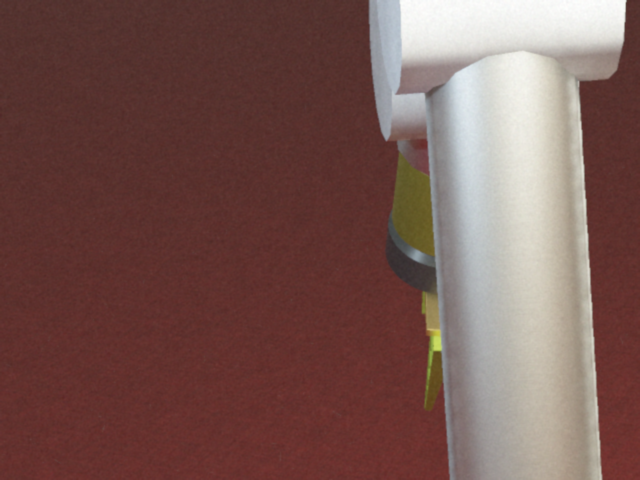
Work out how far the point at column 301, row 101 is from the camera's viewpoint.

3419 millimetres

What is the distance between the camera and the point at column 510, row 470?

1007 millimetres

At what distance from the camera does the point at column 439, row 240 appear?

1022 millimetres

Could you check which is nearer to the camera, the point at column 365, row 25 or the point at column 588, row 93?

the point at column 588, row 93

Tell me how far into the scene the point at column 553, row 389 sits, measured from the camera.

1005 millimetres

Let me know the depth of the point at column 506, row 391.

1003 millimetres

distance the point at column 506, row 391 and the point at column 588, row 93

2410 millimetres

